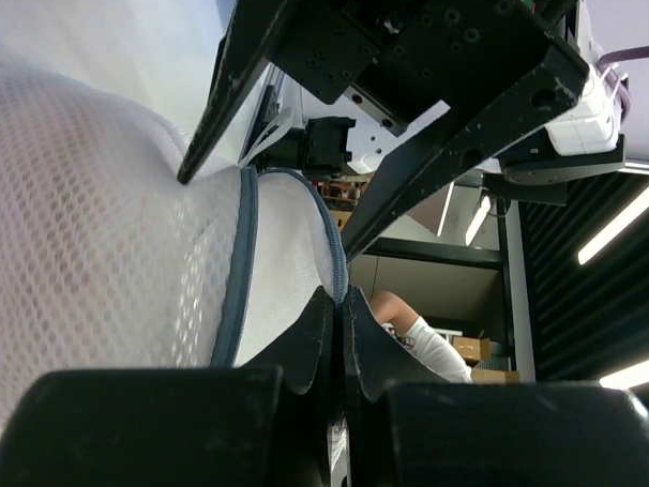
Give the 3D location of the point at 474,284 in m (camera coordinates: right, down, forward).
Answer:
(1.597, 0.431, 4.392)

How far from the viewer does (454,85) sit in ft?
0.56

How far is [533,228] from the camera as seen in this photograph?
3.83 meters

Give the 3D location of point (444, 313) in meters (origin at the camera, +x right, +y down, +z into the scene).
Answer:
(1.346, 0.776, 4.636)

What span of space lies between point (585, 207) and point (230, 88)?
3655 mm

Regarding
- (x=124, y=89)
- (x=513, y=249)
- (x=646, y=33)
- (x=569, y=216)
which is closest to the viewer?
(x=124, y=89)

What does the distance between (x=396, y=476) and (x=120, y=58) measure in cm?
29.9

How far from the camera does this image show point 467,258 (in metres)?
4.34

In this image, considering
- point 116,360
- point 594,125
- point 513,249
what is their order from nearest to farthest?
point 116,360 < point 594,125 < point 513,249

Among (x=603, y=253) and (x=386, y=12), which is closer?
(x=386, y=12)

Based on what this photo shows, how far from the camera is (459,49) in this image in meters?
0.16

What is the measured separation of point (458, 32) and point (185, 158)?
115 mm

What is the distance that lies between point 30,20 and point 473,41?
19.6 cm

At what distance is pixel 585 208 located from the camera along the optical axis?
10.379 feet

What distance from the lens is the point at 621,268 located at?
2.76m

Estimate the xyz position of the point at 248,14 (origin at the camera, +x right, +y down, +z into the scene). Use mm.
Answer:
(-27, -82, 148)

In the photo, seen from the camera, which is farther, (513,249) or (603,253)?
(513,249)

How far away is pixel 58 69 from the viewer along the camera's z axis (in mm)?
213

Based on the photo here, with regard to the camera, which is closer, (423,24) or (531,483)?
(531,483)

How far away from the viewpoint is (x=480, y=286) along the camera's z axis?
4384 mm

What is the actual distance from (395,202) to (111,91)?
19.6 centimetres

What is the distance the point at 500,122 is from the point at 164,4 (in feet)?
0.88

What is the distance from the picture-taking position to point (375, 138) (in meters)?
0.55
